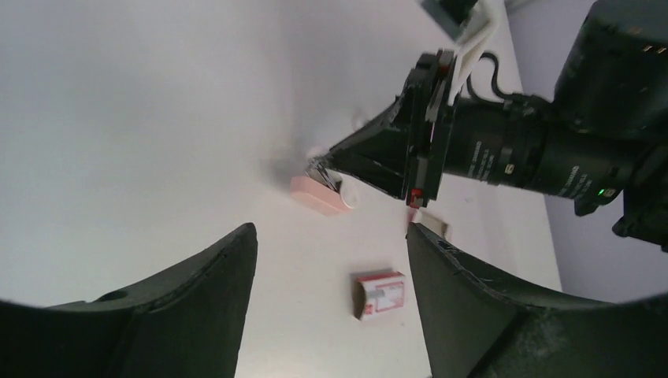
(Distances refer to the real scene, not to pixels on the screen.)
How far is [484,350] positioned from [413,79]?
17.6 centimetres

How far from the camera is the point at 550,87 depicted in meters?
0.770

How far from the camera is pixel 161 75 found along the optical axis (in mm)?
260

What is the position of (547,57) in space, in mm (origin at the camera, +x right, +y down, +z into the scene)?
(486, -309, 775)

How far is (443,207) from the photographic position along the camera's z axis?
47.6cm

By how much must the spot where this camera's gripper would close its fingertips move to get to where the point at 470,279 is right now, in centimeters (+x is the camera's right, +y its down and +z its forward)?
(3.6, 0.5, -6.5)

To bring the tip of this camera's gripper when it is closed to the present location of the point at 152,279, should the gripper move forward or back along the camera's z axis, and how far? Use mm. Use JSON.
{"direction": "back", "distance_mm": 63}

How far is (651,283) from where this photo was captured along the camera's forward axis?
0.650 meters

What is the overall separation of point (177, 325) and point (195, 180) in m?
0.207

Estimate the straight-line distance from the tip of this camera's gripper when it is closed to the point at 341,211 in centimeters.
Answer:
15.4

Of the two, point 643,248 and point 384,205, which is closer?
point 384,205

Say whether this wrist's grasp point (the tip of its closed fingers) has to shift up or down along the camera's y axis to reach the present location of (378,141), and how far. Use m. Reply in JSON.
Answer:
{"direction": "up", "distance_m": 0.056}

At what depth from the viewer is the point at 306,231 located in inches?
12.62

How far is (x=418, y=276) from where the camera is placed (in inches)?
5.01

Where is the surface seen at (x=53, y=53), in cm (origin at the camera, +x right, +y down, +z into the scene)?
(-18.4, -8.9, 21.8)

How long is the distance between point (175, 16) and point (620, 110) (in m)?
0.313

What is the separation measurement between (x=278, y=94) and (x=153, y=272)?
0.623 feet

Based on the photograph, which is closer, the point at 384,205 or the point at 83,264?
the point at 83,264

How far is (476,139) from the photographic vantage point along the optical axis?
22.1cm

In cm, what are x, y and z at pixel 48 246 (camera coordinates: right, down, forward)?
(-17.2, 3.2, 20.0)

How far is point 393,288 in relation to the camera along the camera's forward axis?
14.13 inches

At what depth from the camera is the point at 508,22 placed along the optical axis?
80.1 centimetres

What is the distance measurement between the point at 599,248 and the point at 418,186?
2.243 feet

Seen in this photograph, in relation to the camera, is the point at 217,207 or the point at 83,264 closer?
the point at 83,264

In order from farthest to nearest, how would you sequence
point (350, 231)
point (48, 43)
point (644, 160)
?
point (350, 231), point (48, 43), point (644, 160)

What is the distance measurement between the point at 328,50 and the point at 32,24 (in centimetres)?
25.4

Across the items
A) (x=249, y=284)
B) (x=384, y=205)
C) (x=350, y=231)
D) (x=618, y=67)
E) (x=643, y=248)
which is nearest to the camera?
(x=249, y=284)
